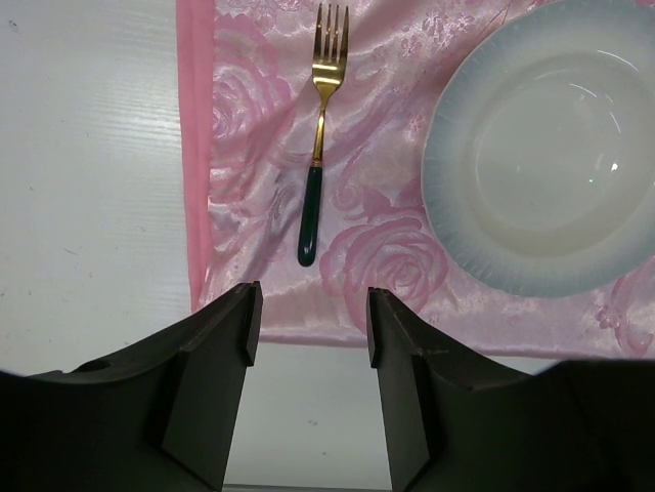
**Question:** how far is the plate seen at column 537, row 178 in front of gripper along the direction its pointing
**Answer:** 16.3 cm.

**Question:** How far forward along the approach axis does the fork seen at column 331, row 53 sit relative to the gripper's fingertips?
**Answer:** 20.6 cm.

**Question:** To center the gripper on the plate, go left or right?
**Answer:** Right.

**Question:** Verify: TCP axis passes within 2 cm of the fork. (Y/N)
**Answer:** Y.

